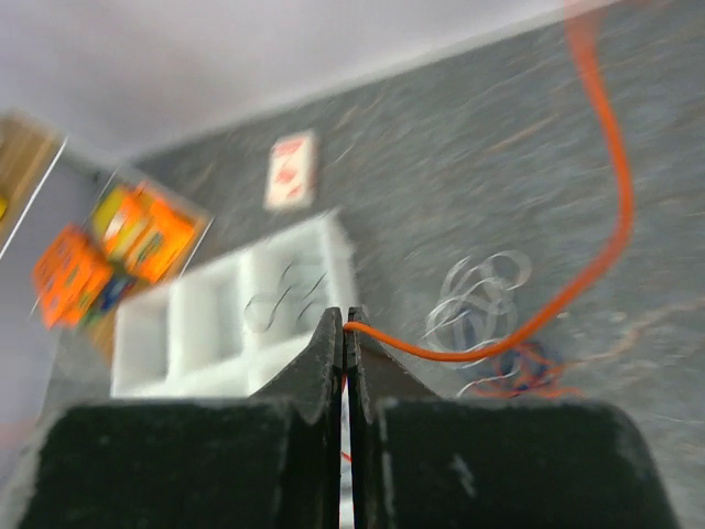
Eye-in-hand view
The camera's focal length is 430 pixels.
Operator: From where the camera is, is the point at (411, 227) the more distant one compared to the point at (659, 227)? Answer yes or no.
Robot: Yes
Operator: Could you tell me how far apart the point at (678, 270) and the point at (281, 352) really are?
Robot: 15.8 inches
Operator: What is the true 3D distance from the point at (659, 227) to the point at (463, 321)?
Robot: 8.3 inches
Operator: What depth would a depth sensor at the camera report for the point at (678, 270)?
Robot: 15.6 inches
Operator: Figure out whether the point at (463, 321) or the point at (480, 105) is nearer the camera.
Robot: The point at (463, 321)
